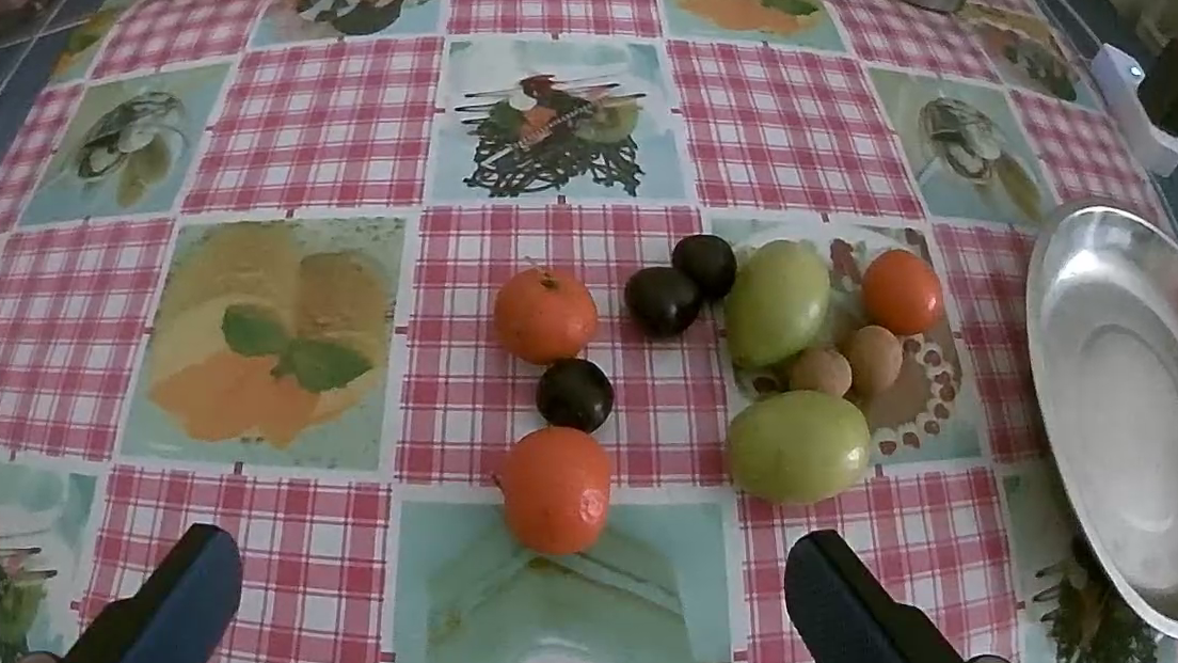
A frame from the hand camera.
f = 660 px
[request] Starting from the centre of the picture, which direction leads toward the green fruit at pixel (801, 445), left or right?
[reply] right
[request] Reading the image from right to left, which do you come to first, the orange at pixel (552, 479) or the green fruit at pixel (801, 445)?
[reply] the green fruit
